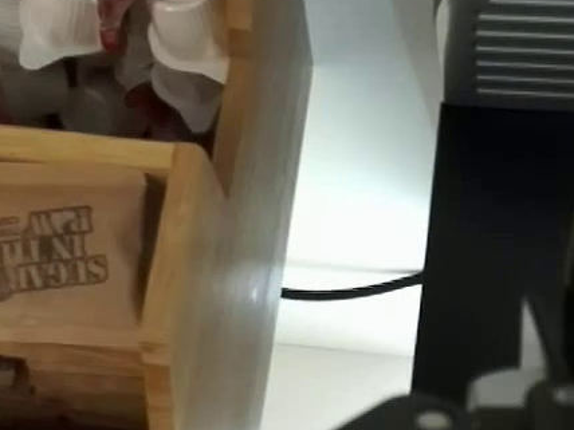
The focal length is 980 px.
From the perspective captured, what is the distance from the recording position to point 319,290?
0.781m

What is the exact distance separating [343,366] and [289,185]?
0.573 metres

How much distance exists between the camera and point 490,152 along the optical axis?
401mm

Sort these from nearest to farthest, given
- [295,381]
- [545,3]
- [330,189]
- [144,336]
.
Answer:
[144,336] → [545,3] → [330,189] → [295,381]

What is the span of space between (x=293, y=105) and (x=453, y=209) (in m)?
0.087

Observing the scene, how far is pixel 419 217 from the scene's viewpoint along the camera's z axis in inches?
24.79

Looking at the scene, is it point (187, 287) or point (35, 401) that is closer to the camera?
point (187, 287)

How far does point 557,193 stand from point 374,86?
130 mm

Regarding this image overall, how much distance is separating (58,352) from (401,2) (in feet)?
0.674

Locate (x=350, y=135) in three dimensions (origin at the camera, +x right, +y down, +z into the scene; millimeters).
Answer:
(36, -43, 543)

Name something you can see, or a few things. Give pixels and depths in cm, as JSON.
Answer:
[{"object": "wooden organizer", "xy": [199, 260], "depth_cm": 28.0}]

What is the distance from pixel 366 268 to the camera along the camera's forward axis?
737mm

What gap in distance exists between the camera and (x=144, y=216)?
27.8 cm

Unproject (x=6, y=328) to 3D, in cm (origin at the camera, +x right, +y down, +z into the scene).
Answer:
(-7.7, 3.2, 28.3)

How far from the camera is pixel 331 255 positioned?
2.359 feet

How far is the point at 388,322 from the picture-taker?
0.849 m

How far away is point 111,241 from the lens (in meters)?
0.278

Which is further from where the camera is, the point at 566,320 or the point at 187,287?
the point at 187,287
